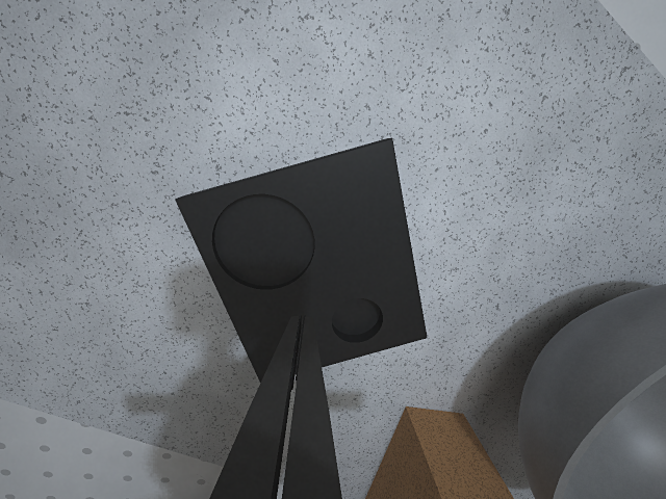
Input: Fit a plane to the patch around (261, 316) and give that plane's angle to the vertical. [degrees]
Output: 90°
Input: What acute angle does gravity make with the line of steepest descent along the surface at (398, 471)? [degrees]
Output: 0°
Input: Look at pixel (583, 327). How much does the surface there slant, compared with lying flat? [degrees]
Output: 55°
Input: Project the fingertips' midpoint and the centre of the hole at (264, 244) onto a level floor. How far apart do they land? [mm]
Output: 29 millimeters
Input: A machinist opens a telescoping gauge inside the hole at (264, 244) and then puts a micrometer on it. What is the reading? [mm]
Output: 47 millimeters
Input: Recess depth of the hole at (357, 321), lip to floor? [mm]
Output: 7 millimeters
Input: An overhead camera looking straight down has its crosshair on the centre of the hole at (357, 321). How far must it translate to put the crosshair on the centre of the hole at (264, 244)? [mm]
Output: 64 millimeters
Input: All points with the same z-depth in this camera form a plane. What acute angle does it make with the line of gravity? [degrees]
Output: 70°
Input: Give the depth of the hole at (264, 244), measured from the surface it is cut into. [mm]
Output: 4 millimeters
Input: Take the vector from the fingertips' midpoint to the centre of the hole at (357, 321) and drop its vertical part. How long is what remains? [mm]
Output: 35 millimeters
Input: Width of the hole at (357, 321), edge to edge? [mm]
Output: 28 millimeters
